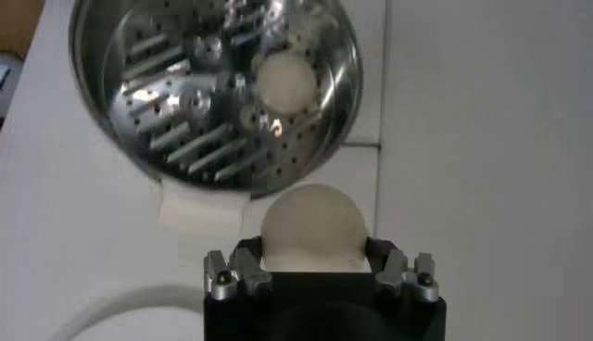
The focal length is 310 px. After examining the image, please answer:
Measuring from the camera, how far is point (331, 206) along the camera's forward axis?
22.8cm

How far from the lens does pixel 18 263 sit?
408mm

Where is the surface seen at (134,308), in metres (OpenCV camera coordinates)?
(-0.236, 0.191, 0.436)

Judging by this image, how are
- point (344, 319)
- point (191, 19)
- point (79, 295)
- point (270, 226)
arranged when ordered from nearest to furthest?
1. point (344, 319)
2. point (270, 226)
3. point (191, 19)
4. point (79, 295)

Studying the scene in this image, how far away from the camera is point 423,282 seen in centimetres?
15.4

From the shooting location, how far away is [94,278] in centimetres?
43.0

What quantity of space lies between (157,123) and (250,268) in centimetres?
25.9

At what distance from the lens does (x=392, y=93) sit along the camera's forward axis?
2.033 ft

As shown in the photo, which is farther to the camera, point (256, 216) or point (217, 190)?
point (256, 216)

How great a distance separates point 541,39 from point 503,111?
17.3 centimetres

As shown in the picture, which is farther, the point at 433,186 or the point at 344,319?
the point at 433,186

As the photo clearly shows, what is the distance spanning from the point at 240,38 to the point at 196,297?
37.8 centimetres

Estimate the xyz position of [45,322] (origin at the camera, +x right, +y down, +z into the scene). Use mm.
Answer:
(-337, 197, 405)

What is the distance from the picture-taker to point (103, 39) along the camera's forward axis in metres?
0.332

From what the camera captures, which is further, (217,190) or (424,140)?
(424,140)

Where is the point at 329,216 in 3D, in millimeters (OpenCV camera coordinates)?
(22, 31, 225)

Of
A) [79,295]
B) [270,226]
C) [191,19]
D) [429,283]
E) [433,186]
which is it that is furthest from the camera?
[433,186]

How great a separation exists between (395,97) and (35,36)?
0.615m

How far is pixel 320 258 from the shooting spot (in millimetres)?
217

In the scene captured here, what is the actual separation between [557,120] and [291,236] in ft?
2.069

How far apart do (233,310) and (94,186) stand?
41.9 centimetres

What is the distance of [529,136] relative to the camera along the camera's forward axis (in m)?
0.564

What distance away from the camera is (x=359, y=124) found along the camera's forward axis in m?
0.601
